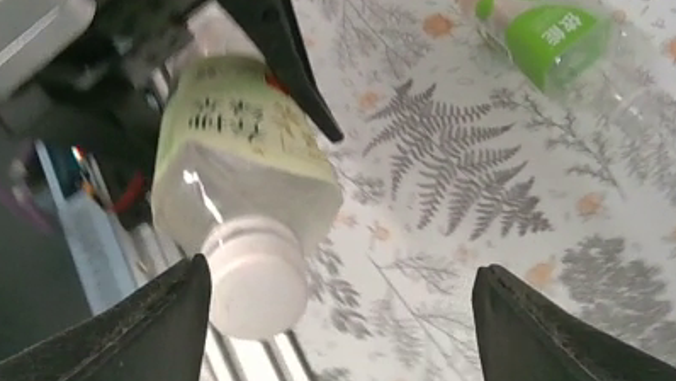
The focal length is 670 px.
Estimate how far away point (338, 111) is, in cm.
52.2
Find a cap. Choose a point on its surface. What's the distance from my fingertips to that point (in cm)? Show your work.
Where the fingertips would meet: at (340, 275), depth: about 14.9 cm
Cap: at (257, 278), depth: about 18.3 cm
Forward = object depth - fingertip depth = 18.3 - 14.9 = 3.4 cm
Right of the fingertips: about -2.3 cm
Down from the fingertips: about 0.5 cm
Distance = sqrt(forward^2 + right^2 + down^2) = sqrt(3.4^2 + (-2.3)^2 + 0.5^2) = 4.1 cm
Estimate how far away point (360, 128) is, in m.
0.51
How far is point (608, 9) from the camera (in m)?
0.49
